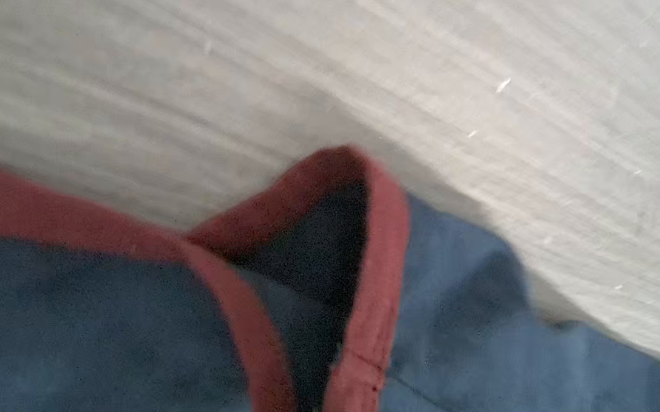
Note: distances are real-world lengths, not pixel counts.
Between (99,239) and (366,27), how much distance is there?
11.7 centimetres

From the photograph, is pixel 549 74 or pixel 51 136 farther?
pixel 549 74

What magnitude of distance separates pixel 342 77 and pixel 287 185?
4.5 centimetres

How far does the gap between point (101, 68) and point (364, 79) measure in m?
0.090

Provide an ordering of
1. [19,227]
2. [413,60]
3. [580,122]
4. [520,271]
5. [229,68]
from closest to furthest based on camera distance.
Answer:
1. [19,227]
2. [229,68]
3. [413,60]
4. [520,271]
5. [580,122]

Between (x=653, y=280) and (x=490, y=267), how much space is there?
0.141 meters

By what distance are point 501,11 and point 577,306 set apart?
0.472 feet

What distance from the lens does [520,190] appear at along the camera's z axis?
0.644 feet

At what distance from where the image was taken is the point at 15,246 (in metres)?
0.108

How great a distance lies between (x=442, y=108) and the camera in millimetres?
175

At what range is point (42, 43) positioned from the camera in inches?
4.43

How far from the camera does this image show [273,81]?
0.142 meters

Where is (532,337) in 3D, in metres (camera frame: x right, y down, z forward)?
(0.092, 0.056, 0.187)

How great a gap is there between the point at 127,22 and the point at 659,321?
31.3 cm

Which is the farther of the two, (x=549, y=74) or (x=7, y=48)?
(x=549, y=74)

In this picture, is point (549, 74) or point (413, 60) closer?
point (413, 60)

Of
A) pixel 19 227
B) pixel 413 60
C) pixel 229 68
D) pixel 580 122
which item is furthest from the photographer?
pixel 580 122

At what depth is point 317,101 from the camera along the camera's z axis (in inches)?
5.89

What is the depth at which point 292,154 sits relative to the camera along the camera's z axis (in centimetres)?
14.6

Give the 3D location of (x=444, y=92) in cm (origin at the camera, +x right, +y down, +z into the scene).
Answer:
(4.8, -4.5, 17.5)

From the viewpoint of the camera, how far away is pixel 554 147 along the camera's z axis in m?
0.206

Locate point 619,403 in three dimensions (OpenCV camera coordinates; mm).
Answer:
(158, 101, 226)

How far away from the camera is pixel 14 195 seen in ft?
0.349
